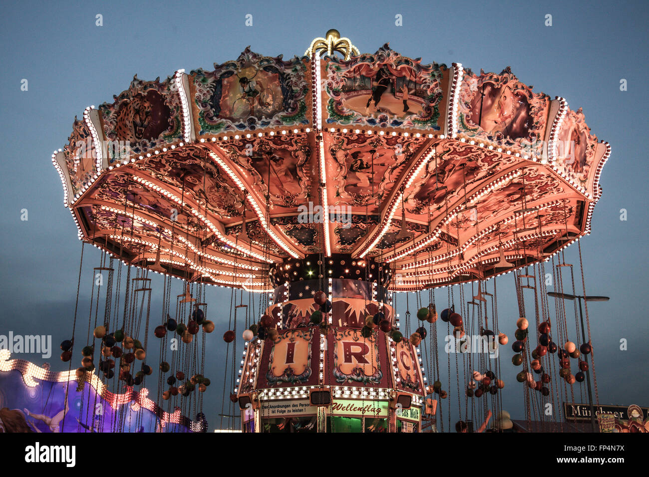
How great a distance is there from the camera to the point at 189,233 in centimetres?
1442

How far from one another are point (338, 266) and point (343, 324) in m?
1.63

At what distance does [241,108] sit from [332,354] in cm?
626

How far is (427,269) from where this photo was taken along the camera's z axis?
17.6 metres

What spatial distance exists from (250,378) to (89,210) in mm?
5675

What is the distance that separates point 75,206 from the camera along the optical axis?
41.1 feet

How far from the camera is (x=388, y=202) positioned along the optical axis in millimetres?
12039

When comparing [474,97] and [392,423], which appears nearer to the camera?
[474,97]

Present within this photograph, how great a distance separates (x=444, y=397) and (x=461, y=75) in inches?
330

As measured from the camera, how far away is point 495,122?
9727 millimetres

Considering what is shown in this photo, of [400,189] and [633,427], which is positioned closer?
[400,189]

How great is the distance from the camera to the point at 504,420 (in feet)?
52.9

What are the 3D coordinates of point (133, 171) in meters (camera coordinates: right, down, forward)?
(-3.80, -1.33, 11.11)

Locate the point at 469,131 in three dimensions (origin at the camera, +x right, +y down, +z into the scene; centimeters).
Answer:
(246, -181, 948)

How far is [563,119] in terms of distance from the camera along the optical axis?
10305mm

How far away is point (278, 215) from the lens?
13039 mm

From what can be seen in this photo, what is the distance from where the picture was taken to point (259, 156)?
34.7ft

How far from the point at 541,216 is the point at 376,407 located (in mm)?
6075

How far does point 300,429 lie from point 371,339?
2654mm

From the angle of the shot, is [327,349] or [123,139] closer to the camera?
[123,139]
